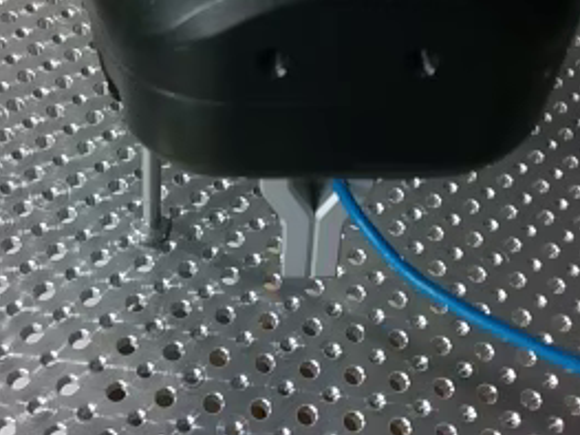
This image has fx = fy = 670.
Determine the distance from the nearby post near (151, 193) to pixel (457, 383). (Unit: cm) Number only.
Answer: 15.9
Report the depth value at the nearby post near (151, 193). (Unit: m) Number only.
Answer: 0.288
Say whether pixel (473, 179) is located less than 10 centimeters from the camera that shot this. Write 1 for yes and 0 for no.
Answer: 0
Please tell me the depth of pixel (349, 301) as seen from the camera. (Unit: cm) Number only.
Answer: 31.3
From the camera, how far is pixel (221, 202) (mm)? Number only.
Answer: 330
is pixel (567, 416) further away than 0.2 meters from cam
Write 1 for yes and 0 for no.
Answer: 1
